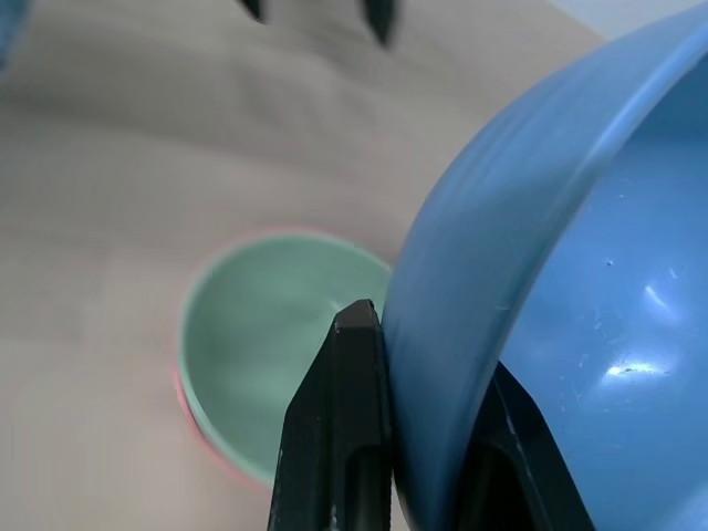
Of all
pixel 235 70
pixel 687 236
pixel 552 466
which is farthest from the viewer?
pixel 235 70

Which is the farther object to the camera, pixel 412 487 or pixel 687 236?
pixel 687 236

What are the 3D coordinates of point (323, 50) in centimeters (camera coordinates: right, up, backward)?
(-2.0, 18.4, -37.1)

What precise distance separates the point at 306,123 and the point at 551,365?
0.263 meters

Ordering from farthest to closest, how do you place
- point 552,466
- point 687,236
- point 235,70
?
point 235,70 > point 687,236 > point 552,466

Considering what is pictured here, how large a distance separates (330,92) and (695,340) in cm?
30.3

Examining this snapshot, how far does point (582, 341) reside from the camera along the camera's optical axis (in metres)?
0.135

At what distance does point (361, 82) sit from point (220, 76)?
125 mm

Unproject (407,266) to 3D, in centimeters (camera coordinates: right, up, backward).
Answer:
(1.1, 0.0, -7.7)

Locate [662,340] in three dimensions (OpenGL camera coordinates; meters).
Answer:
(0.101, -0.024, -0.139)

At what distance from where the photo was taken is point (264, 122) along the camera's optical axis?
317mm

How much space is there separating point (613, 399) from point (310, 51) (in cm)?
33.6

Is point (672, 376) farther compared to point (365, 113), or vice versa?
point (365, 113)

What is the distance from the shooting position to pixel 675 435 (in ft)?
0.462

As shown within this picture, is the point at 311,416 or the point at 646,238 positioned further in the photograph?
the point at 646,238

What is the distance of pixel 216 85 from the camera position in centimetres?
30.9

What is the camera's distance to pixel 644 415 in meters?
0.141

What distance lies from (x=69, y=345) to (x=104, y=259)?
0.048 m

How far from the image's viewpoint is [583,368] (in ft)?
0.447

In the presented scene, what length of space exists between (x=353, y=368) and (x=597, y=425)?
0.111 m

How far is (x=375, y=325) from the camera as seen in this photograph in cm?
7.8

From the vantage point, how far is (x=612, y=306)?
13.6cm

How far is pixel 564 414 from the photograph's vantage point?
133 millimetres
